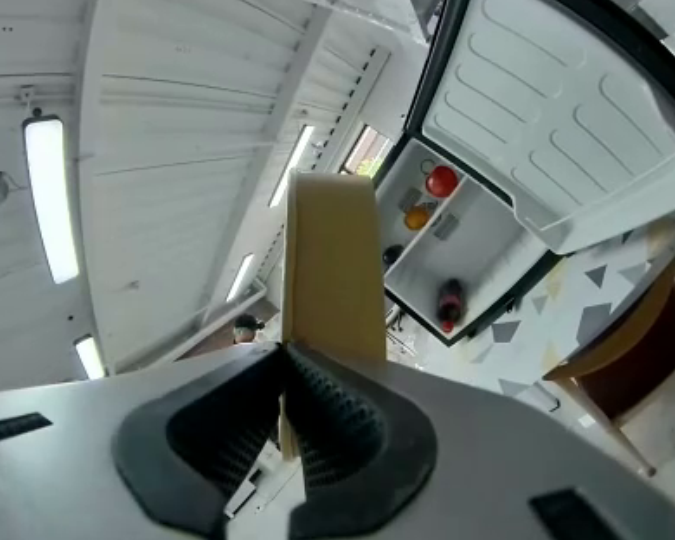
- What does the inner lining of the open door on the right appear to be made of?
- Moulded plastic
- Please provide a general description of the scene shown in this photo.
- A gripper with dark, textured fingers holds a yellowish, block-like object in an indoor space with a white ceiling and bright lights. To the right, an open refrigerator-like unit contains a red round item, an orange item and a dark bottle-like item. The floor beside it has a pattern of angular shapes, and part of a brown piece of furniture is visible at the right edge.
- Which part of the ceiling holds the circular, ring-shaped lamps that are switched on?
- The lamps that are switched on are long and straight rather than circular.
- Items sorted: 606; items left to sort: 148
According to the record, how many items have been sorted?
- The record states that 606 items have been sorted.
- How far does the camera sit from the container @ column 331, row 262? Give it in m.
- The depth is 0.12 meters.
